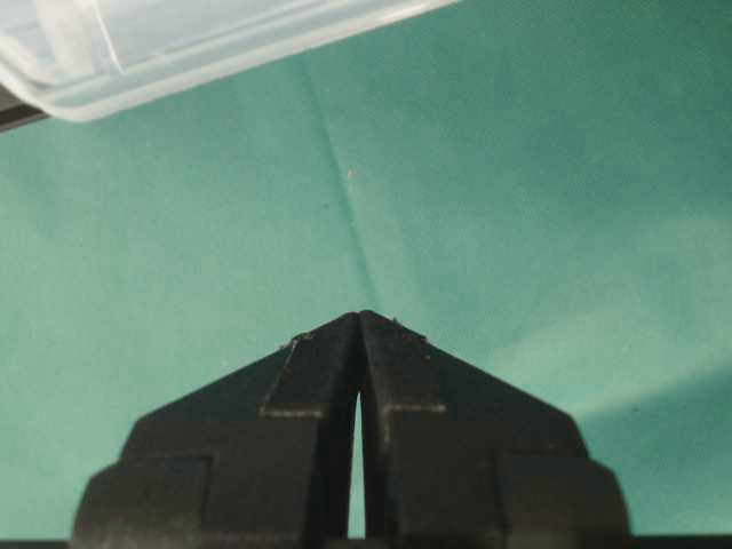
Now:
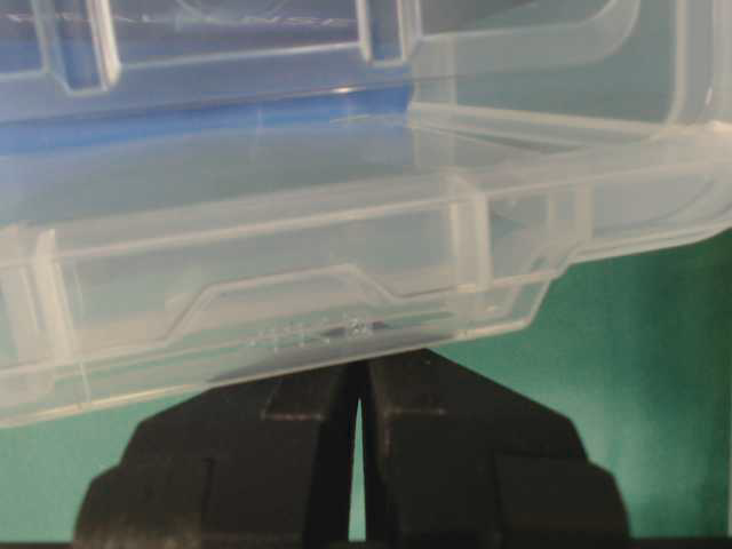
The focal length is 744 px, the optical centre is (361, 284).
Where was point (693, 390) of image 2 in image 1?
out of view
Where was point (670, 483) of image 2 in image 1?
out of view
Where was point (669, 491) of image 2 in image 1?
out of view
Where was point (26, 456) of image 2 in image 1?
[123, 329]
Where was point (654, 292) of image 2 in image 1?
out of view
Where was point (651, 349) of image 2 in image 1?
out of view
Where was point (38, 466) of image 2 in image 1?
[136, 337]
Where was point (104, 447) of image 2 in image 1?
[197, 308]
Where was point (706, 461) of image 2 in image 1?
out of view
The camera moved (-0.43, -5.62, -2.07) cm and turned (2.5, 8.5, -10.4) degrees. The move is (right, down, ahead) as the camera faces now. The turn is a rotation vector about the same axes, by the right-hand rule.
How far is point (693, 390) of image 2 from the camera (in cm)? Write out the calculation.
Same point in image 1: out of view, so can't triangulate
Depth ≈ 32.3 cm
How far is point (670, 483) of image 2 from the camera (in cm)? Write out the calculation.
Same point in image 1: out of view, so can't triangulate
Depth ≈ 33.4 cm
